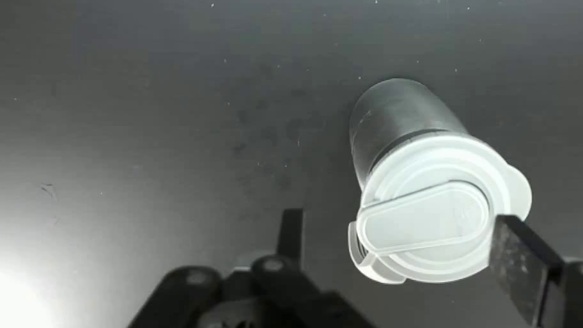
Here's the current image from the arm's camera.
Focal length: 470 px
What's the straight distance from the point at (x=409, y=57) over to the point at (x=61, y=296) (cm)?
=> ~49.7 cm.
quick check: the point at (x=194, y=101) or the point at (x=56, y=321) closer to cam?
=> The point at (x=194, y=101).
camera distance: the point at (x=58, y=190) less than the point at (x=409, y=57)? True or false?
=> False.
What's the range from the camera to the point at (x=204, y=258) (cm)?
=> ~55.2 cm.
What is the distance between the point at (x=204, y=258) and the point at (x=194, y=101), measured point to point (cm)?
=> ~18.4 cm.
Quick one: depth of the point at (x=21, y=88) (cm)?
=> ~51.2 cm.
